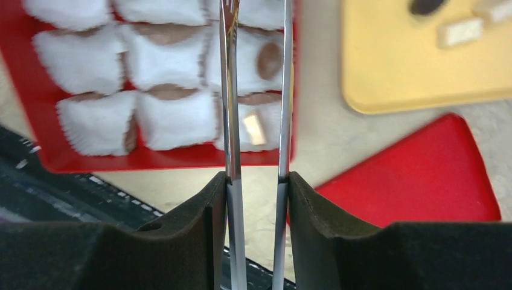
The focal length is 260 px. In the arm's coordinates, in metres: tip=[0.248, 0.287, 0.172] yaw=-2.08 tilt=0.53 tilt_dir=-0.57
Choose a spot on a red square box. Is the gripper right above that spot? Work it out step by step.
Red square box: at (121, 158)
Spot straight below the gripper: (254, 116)
Error right in the image ≈ -0.146 m
Error up in the image ≈ -0.042 m
Image right, in the arm's axes = (cos(yaw), sin(yaw)) = (cos(-2.08), sin(-2.08)) = (-0.487, -0.873)
Image up, in the arm's axes = (-sin(yaw), cos(yaw)) = (0.873, -0.487)
Move = error right * image right + error up * image up = -0.146 * (-0.487, -0.873) + (-0.042) * (0.873, -0.487) = (0.034, 0.148) m
Goal = tip + move = (0.248, 0.287) + (0.034, 0.148) = (0.282, 0.435) m
Distance to move = sqrt(0.034^2 + 0.148^2) = 0.152 m
Lined up (within 0.02 m)? 0.152 >= 0.02, so no
